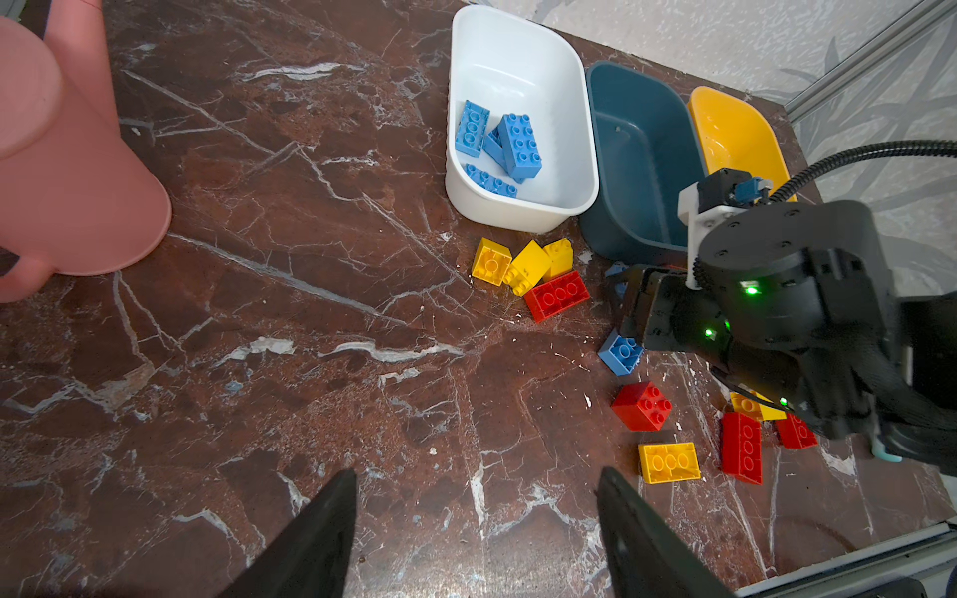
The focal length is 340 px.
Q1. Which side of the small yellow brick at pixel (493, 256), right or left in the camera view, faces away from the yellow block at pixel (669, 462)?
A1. left

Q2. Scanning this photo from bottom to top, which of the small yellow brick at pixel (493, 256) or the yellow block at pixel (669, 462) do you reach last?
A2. the small yellow brick

